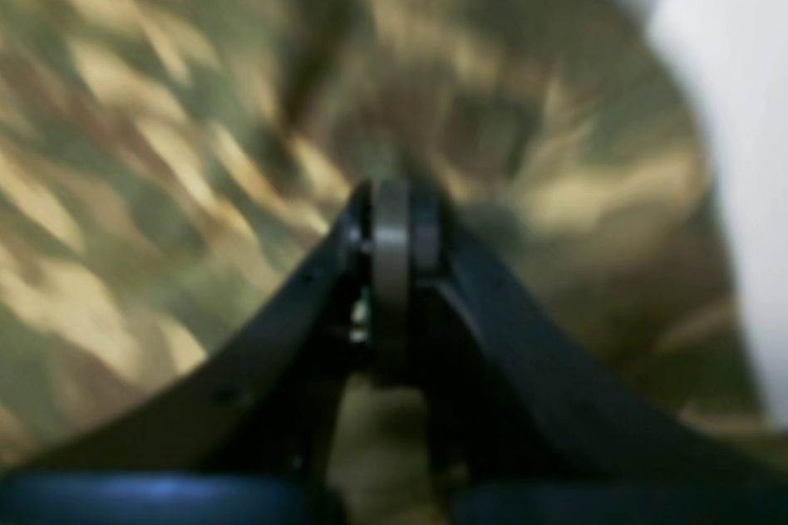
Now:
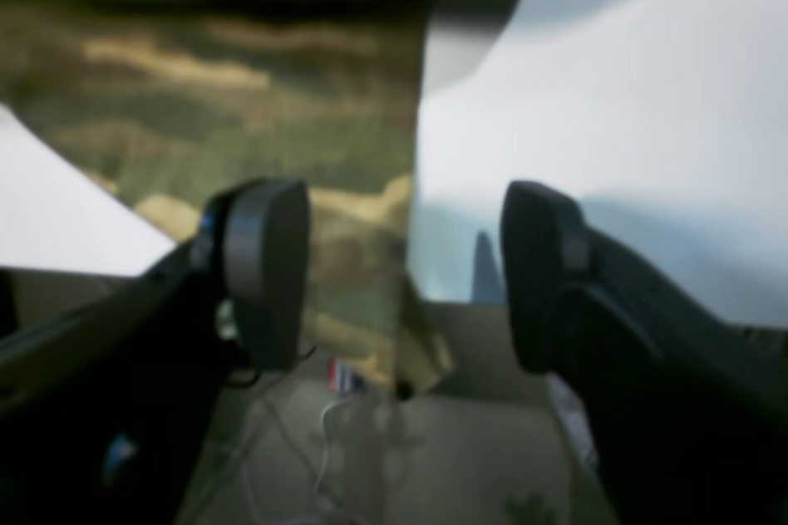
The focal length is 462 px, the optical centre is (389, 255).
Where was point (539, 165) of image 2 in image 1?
out of view
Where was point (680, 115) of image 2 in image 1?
out of view
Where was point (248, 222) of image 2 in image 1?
moved
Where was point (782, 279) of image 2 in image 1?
out of view
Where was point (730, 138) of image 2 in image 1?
out of view
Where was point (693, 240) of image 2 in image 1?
out of view
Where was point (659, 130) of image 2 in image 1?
out of view
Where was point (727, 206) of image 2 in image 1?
out of view
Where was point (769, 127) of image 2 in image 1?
out of view
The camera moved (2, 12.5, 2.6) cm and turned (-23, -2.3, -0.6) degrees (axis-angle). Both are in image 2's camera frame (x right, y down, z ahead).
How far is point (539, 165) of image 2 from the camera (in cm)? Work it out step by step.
Match in image 1: out of view, so can't triangulate
Estimated depth ≈ 14.1 cm
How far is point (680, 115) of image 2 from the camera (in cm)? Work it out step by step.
Match in image 1: out of view, so can't triangulate
Estimated depth ≈ 12.7 cm
